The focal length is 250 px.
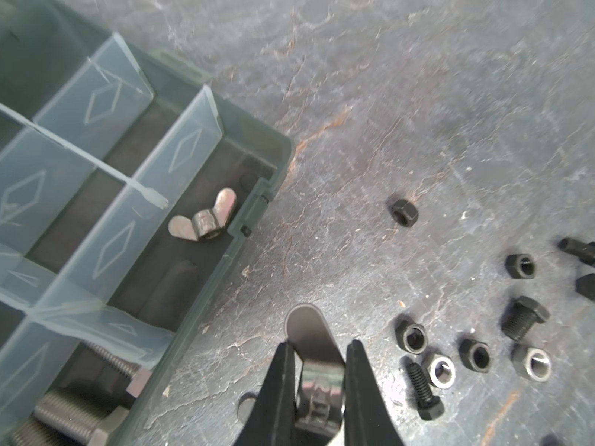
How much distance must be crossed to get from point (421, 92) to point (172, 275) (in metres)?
0.279

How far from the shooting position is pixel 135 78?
0.194m

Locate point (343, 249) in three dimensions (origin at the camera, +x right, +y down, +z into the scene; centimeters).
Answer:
(4.0, 2.0, 20.8)

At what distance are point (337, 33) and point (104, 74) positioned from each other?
208mm

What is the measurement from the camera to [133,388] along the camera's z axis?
0.158 meters

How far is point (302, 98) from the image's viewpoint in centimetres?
23.4

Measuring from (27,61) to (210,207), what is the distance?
0.153 meters

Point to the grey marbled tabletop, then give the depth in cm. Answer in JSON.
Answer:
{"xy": [440, 97], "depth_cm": 24.6}

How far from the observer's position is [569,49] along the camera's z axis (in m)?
0.278

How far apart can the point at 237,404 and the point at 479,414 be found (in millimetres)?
188

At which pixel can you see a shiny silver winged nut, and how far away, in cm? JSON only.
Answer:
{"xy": [306, 328], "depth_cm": 9.2}

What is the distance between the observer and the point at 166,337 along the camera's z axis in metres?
0.173

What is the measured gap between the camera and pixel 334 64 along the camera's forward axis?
0.244 meters

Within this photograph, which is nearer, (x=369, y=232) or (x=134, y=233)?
(x=134, y=233)

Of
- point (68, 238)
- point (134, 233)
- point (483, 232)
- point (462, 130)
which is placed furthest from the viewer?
point (462, 130)

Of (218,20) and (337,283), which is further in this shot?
(218,20)

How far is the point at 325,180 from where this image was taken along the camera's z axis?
219mm

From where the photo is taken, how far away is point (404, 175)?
22.6cm

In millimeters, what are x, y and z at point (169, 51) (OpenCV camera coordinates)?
(-115, -146, 233)
